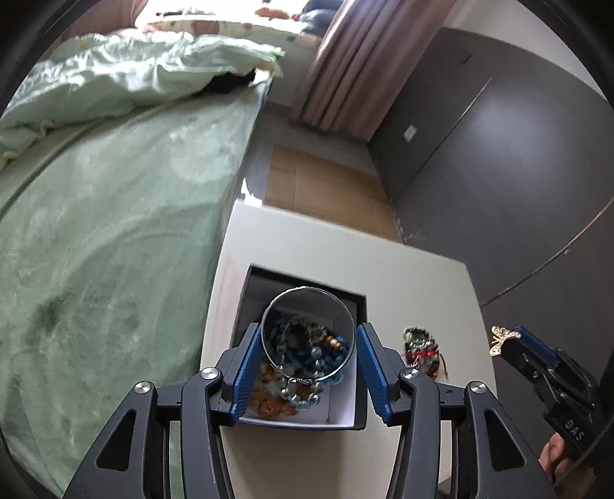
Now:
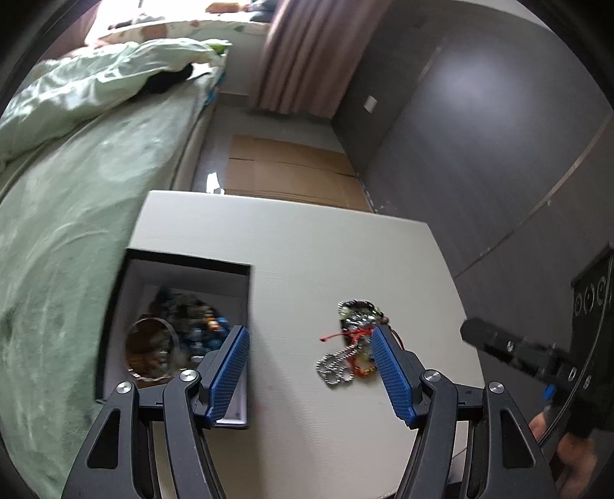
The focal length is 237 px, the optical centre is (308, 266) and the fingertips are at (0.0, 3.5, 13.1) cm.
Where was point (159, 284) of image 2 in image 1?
[262, 300]
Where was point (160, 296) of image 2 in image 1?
[272, 313]
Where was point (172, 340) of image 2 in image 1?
[285, 356]
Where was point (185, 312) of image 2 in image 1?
[303, 332]
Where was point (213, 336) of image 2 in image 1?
[337, 354]
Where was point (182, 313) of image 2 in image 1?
[294, 331]
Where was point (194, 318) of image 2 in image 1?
[311, 337]
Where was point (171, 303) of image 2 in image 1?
[283, 322]
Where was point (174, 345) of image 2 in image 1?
[287, 361]
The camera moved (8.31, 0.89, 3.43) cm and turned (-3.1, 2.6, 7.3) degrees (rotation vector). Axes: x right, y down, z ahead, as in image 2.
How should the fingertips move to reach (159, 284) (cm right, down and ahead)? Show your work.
In image 1: (262, 300)
Lens distortion: too large to triangulate
Depth by eye ≈ 17.8 cm
Right of the camera ≈ -13.1 cm
Down from the camera ≈ 1.5 cm
Offset = (right, down, depth) - fingertips = (-13.1, 1.5, 17.8) - (0.0, 3.5, 13.1) = (-13.1, -2.0, 4.7) cm
Between the fingers? no
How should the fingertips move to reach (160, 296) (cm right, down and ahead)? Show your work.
In image 1: (272, 313)
Lens distortion: too large to triangulate
Depth by eye ≈ 15.9 cm
Right of the camera ≈ -11.6 cm
Down from the camera ≈ 2.3 cm
Offset = (right, down, depth) - fingertips = (-11.6, 2.3, 15.9) - (0.0, 3.5, 13.1) = (-11.6, -1.2, 2.8) cm
Between the fingers? no
